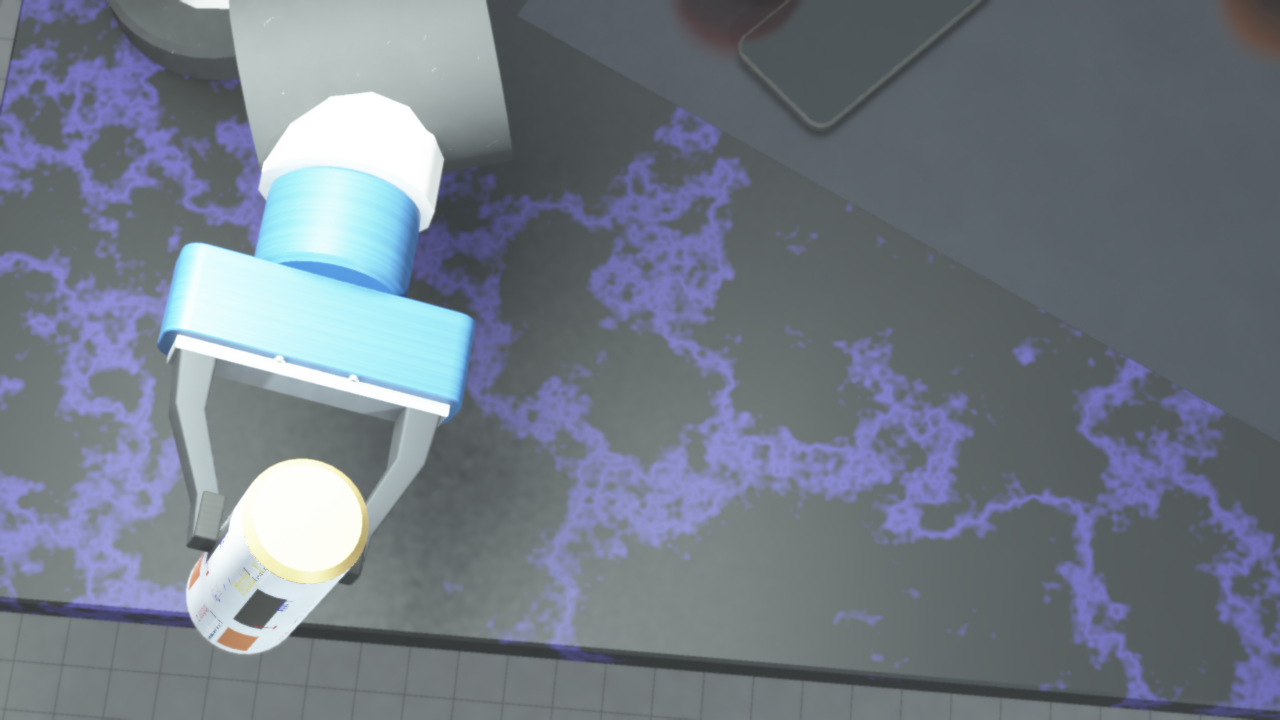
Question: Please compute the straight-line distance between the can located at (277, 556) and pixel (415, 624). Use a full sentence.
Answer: Measured point to point, the can located at (277, 556) and pixel (415, 624) are 308mm apart.

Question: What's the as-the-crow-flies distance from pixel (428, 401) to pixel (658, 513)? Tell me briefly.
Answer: The real-world distance between pixel (428, 401) and pixel (658, 513) is approximately 247mm.

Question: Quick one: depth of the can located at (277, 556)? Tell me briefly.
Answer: The scene depth at the can located at (277, 556) is 964mm.

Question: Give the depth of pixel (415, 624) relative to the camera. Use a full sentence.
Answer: As far as I can tell, pixel (415, 624) is 1265mm from the camera.

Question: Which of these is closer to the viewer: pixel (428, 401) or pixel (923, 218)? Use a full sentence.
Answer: Out of pixel (428, 401) and pixel (923, 218), closest to the camera is pixel (428, 401).

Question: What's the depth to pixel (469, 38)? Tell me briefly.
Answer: Pixel (469, 38) lies at roughly 1083mm from the camera.

